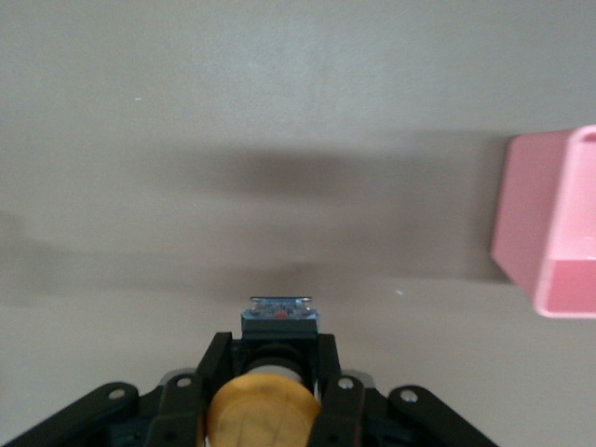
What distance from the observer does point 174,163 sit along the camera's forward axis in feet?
0.844

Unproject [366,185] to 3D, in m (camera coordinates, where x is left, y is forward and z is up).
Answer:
(-0.048, 0.262, 0.028)

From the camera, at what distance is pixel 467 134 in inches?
9.90

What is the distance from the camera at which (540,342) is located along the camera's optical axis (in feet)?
0.974

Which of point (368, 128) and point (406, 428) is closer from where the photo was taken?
point (406, 428)

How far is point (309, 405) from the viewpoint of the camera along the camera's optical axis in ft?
0.363

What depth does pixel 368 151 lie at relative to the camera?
0.255 metres

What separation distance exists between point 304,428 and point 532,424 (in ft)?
1.041

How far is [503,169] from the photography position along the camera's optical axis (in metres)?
0.257

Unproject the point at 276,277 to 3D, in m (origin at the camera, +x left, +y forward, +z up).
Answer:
(0.019, 0.281, -0.041)

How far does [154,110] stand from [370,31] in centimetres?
15.5

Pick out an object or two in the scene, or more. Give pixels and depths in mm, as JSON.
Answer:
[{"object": "yellow-orange capped button", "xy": [263, 414], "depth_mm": 109}]

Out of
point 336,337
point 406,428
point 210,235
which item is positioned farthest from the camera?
point 336,337

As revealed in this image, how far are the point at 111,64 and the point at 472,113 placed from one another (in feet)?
0.813

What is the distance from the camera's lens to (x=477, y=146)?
254 mm

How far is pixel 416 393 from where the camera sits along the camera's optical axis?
0.108 metres

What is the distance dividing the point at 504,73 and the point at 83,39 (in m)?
0.281

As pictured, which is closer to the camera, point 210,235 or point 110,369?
point 210,235
